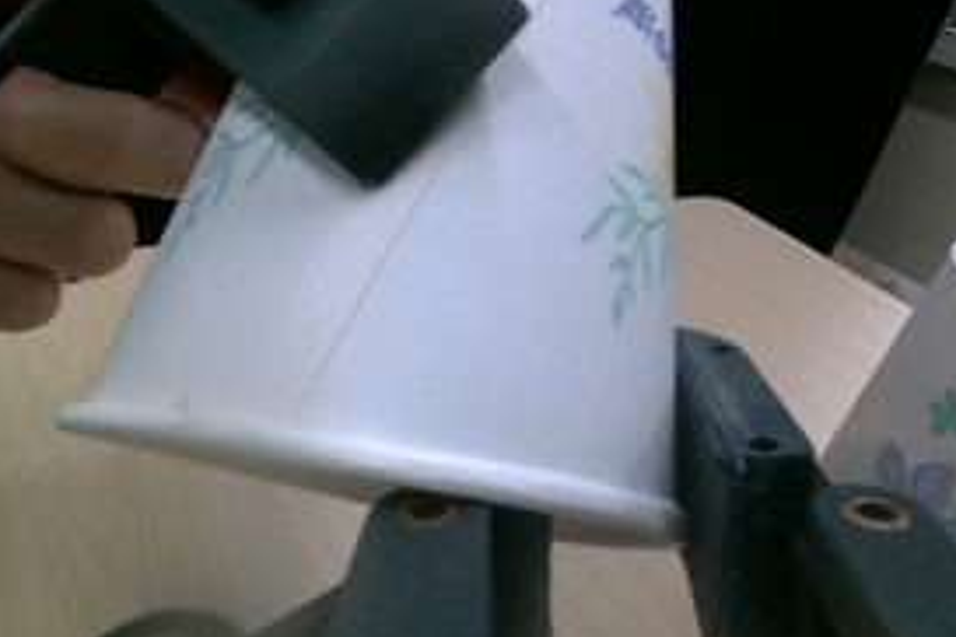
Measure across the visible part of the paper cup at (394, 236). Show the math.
True size ~ 5.7 cm
Opposite edges: (166, 236), (670, 236)
Size in the image = 670 - 166 = 504 px
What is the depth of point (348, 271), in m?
0.072
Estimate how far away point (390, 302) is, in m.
0.072
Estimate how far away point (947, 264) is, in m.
0.142
